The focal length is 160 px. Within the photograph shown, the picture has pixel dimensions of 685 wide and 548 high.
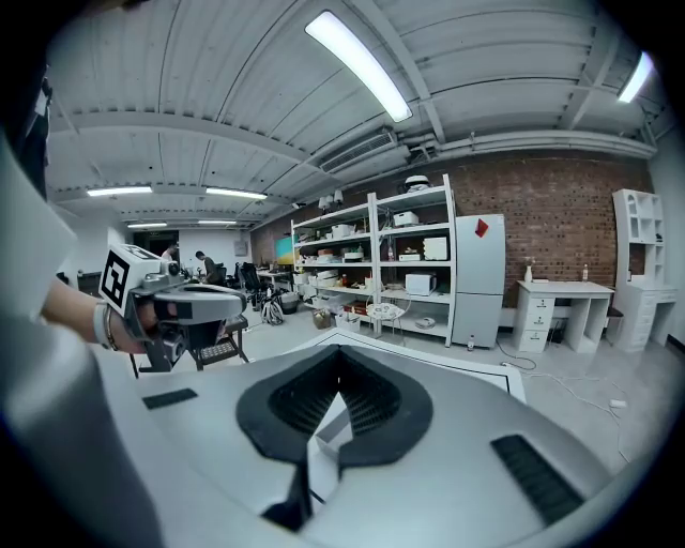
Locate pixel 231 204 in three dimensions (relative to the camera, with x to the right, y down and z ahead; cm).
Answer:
(-329.6, -193.1, 407.8)

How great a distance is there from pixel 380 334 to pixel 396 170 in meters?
2.56

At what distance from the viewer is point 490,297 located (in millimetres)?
1367

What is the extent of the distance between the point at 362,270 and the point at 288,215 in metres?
3.05

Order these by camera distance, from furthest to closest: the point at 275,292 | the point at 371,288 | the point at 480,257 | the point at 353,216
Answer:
the point at 275,292
the point at 353,216
the point at 371,288
the point at 480,257

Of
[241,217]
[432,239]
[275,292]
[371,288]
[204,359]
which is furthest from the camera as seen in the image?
[241,217]

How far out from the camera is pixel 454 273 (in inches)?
61.50

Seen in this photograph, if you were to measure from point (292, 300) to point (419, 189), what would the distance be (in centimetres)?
300.4

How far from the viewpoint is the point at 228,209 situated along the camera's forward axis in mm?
4374

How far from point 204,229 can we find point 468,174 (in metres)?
7.88

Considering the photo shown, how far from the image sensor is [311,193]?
3.85 metres

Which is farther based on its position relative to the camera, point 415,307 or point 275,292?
point 275,292

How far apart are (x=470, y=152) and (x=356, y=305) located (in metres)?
2.84

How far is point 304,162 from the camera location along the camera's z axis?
222.7cm

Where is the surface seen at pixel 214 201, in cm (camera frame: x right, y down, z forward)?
(-351.6, -187.3, 357.3)

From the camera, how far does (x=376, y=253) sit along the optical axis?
7.075ft

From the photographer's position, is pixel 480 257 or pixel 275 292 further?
pixel 275 292

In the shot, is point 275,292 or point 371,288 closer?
point 371,288

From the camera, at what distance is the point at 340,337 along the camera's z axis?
0.72m

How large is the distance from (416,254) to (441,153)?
145.4cm

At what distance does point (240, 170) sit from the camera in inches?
96.97

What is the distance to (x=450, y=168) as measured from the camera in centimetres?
188.1

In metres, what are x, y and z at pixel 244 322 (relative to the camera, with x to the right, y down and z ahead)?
(-0.866, 0.469, 1.267)
